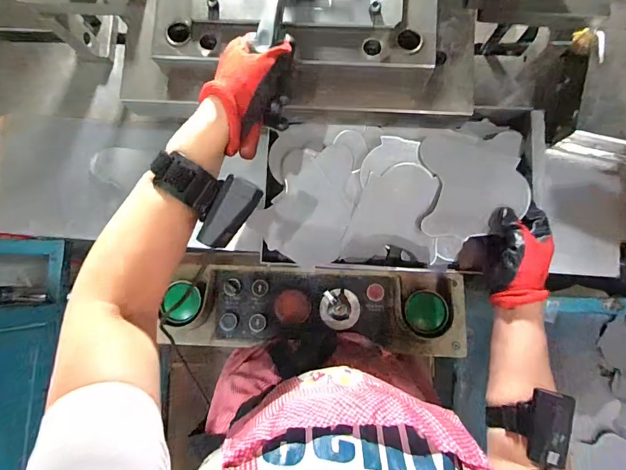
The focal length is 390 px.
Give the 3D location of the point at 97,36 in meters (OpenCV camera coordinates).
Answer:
(-0.357, -0.328, 0.638)

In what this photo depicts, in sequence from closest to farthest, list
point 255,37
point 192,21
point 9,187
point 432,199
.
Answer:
point 255,37, point 192,21, point 432,199, point 9,187

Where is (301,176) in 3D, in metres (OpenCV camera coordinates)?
(-0.016, -0.081, 0.533)

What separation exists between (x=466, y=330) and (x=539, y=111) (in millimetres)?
362

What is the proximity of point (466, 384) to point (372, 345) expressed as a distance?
0.595 feet

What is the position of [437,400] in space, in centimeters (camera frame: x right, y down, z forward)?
(20.6, 27.4, 63.8)

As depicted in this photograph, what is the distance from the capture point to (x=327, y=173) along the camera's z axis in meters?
0.529

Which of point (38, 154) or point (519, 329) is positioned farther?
point (38, 154)

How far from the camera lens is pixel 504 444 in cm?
42.4

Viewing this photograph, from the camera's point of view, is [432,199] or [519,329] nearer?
[519,329]

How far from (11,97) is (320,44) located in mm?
549

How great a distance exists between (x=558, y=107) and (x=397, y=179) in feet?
1.115

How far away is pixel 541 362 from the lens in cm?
43.2

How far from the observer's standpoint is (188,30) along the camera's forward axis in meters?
0.440

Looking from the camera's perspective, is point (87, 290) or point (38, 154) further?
point (38, 154)

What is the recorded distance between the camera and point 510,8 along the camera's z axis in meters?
0.505

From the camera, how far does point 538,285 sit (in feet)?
1.465

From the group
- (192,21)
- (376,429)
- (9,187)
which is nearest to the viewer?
(376,429)

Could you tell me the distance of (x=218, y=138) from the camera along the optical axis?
358mm

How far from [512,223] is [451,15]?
0.269 metres

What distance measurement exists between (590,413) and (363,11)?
44.68 inches

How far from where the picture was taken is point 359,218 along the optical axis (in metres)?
0.527

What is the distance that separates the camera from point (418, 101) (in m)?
0.480
